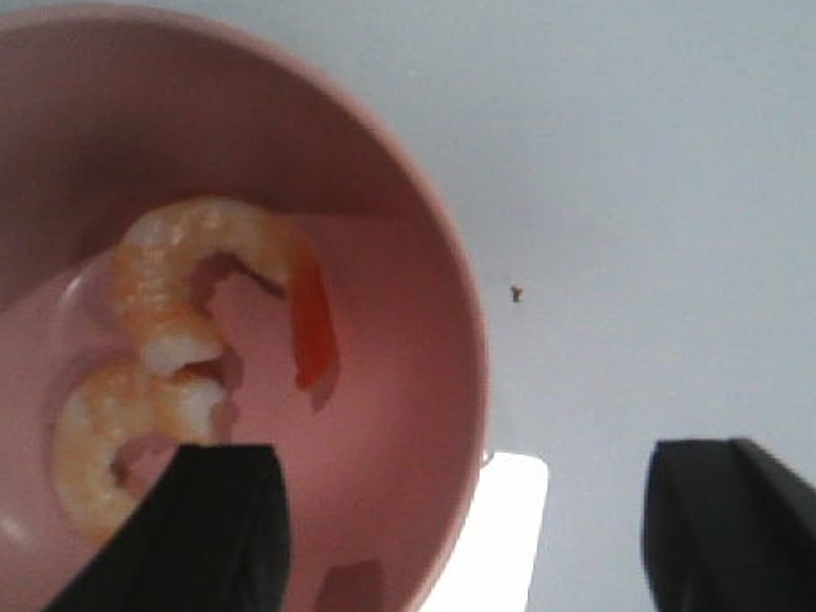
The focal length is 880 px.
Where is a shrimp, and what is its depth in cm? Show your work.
Pixel: (119, 407)
Edges: (57, 493), (189, 373)
Size in the image = sqrt((189 - 57)^2 + (493 - 373)^2) = 178 px
Real size ≈ 4.0 cm
Depth = focal length * real size / size in the image = 880 * 4.0 / 178 = 19.8 cm
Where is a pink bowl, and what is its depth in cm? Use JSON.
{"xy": [40, 126], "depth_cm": 17.3}
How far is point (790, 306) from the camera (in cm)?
23.5
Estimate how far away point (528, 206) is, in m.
0.224
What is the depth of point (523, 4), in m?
0.223
